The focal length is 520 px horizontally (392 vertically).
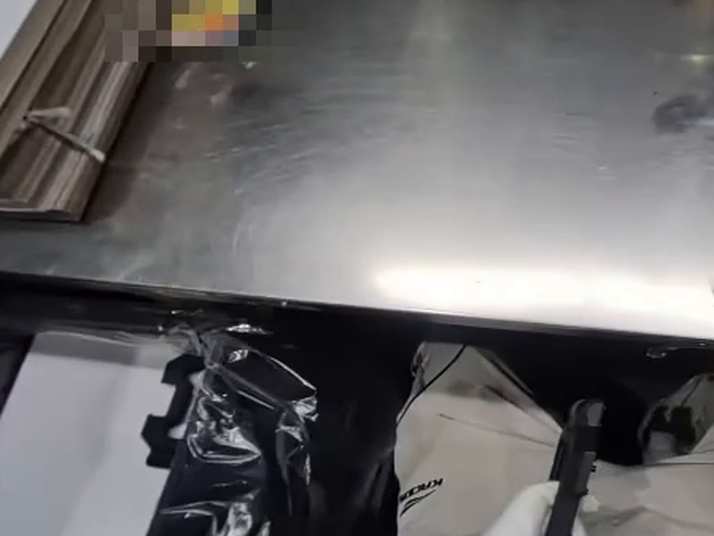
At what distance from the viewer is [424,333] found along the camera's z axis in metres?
0.656

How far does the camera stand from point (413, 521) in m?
0.455

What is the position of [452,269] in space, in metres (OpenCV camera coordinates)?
(0.061, 0.000, 0.355)

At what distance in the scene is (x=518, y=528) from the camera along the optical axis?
0.267 meters

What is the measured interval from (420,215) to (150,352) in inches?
19.41

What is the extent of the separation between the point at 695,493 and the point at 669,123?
0.389 metres

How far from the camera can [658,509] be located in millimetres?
343

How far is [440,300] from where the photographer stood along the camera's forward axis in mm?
350

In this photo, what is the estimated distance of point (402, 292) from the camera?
1.192ft

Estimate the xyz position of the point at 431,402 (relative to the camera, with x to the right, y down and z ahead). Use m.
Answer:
(0.069, 0.183, 0.535)

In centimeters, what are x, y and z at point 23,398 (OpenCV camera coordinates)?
(-38.3, 21.8, 80.1)

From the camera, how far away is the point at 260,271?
41.6 centimetres

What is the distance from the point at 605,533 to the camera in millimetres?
340

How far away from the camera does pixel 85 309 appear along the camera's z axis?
0.643 meters
